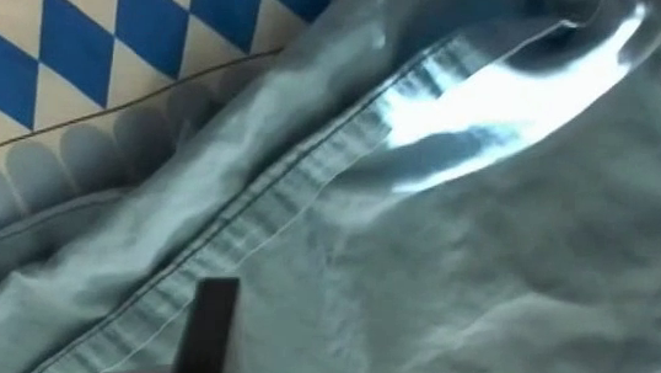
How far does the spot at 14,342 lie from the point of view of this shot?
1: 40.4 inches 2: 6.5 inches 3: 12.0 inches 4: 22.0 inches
3
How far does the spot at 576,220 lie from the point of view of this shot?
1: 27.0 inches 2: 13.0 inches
2
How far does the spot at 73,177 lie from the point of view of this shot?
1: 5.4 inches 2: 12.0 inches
2
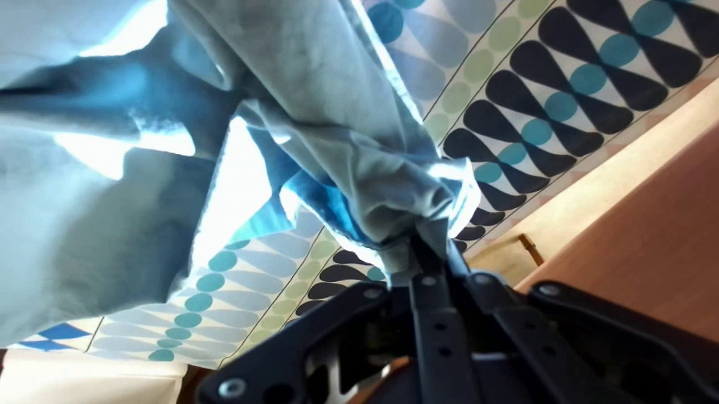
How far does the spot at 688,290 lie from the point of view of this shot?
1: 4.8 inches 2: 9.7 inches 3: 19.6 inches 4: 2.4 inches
2
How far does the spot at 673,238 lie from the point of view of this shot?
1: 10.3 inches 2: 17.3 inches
1
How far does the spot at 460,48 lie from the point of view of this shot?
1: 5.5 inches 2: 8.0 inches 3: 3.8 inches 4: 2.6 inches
2
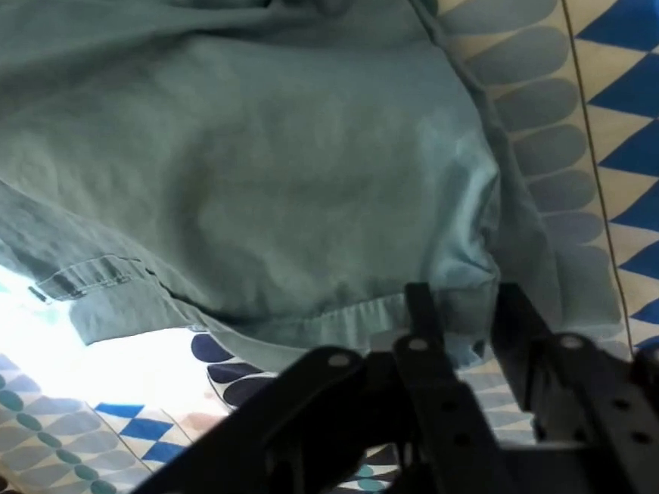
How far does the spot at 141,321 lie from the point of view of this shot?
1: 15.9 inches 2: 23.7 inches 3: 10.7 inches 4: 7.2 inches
3
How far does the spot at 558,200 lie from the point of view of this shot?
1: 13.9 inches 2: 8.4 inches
2
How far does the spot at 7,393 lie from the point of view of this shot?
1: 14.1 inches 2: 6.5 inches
1
